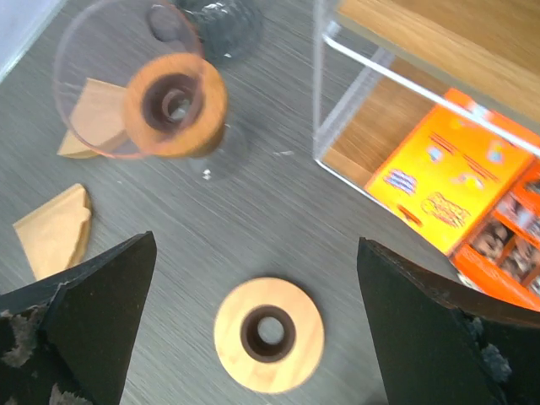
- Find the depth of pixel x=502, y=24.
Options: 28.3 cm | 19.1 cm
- 19.1 cm
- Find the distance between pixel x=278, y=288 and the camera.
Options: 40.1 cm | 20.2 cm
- 40.1 cm
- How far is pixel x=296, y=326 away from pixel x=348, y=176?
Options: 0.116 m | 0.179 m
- 0.179 m
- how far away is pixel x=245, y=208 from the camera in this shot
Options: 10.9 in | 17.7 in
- 17.7 in
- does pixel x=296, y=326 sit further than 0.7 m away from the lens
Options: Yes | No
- No
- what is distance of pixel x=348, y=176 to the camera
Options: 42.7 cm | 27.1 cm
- 42.7 cm
